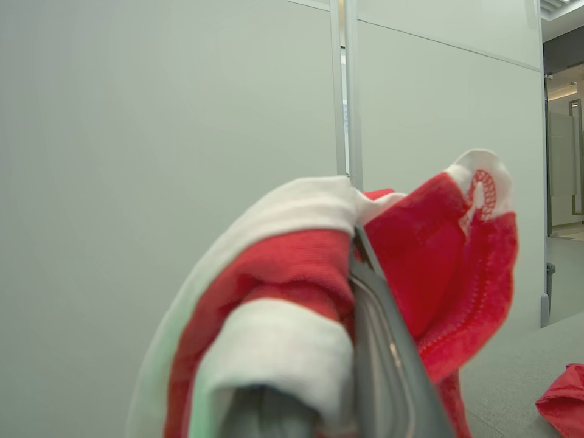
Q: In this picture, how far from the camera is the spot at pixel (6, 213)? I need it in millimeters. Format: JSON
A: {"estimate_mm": 584}
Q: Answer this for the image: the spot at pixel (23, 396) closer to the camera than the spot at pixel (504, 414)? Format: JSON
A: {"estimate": false}
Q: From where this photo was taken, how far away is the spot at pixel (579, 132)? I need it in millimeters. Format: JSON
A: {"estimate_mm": 3333}
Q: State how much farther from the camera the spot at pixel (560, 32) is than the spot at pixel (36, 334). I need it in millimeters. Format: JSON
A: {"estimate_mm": 2548}
